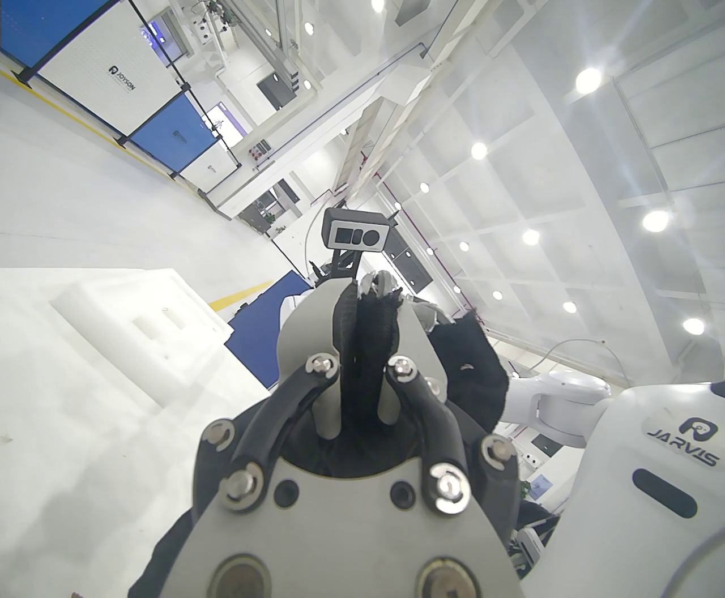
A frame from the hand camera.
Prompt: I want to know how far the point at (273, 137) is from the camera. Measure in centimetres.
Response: 432.3 cm

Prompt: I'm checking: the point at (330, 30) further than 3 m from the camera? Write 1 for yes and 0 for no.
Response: 1

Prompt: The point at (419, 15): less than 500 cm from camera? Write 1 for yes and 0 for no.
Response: 1

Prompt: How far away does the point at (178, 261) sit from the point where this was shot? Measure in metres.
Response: 2.318 m

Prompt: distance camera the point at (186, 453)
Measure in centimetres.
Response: 34.5 cm

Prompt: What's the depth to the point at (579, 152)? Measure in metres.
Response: 2.517 m

